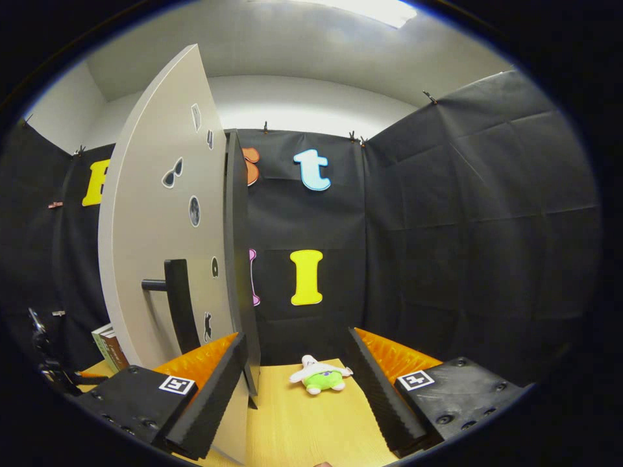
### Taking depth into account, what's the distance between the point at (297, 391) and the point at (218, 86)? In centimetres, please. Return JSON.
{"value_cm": 100.1}

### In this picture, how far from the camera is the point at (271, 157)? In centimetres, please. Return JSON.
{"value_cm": 44.5}

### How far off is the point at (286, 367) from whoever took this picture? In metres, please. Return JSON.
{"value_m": 0.307}

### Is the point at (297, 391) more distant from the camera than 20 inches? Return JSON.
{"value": false}

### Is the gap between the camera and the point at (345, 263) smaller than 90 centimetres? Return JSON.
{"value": true}

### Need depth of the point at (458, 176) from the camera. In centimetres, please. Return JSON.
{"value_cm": 26.9}

